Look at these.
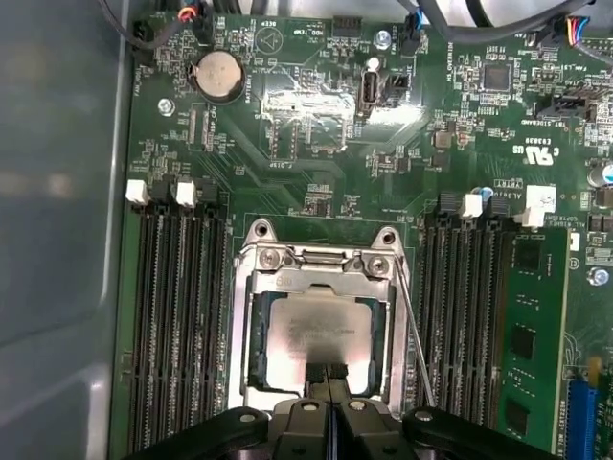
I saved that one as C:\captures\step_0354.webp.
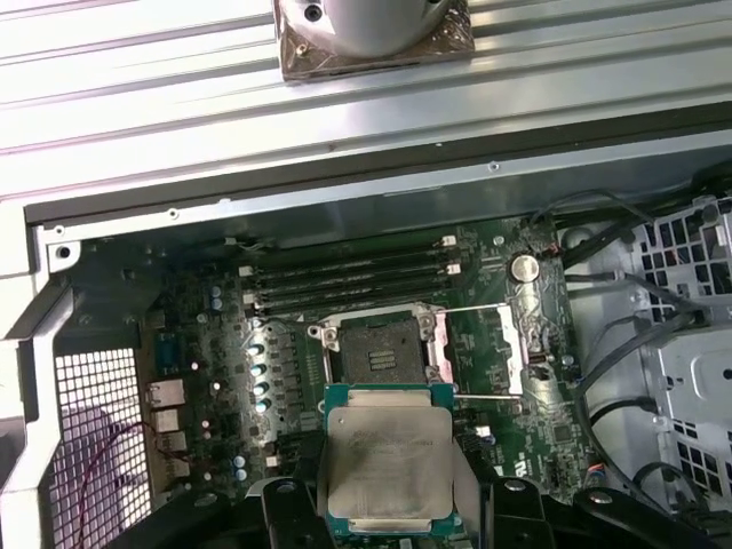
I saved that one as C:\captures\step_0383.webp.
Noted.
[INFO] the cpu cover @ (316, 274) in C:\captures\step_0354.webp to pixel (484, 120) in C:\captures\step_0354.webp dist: 10.1 cm
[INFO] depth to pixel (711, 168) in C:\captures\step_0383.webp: 27.6 cm
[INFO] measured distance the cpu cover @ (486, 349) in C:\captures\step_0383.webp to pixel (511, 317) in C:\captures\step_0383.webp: 3.0 cm
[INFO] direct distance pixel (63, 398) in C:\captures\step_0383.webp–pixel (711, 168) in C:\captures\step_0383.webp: 39.2 cm
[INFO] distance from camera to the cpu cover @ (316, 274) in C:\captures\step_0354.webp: 16.1 cm
